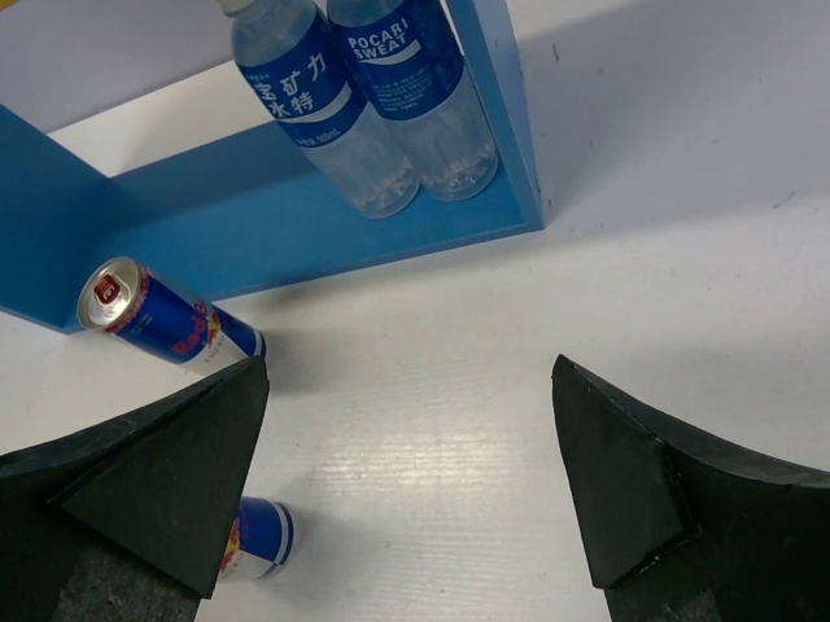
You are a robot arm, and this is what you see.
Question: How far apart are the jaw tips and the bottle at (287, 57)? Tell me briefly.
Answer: My estimate: 22.6 cm.

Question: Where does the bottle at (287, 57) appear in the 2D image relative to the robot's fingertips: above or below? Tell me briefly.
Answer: In the 2D image, the bottle at (287, 57) is above the robot's fingertips.

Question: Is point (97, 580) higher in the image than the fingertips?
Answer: No.

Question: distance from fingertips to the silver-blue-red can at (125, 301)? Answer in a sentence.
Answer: It measures 24.8 cm.

